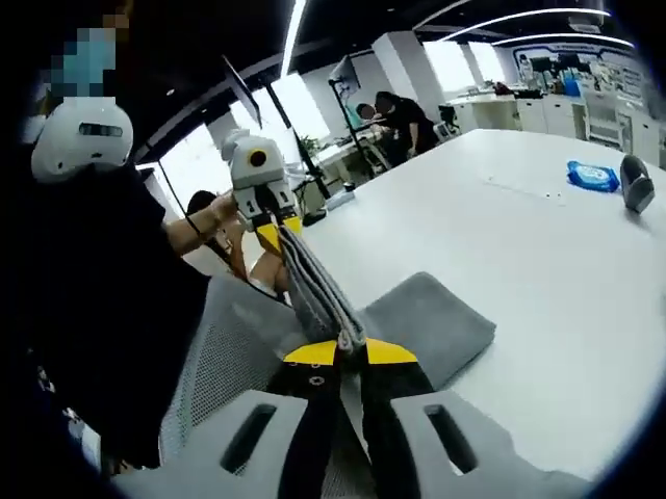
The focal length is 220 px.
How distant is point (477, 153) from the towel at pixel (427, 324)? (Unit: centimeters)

75.1cm

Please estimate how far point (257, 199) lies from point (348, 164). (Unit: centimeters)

276.4cm

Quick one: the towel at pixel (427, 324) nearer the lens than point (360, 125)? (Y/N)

Y

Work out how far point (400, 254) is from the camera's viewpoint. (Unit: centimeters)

44.7cm

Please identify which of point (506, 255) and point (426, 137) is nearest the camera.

Point (506, 255)

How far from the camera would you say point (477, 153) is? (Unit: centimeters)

70.7cm

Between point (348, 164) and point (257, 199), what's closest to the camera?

Point (257, 199)

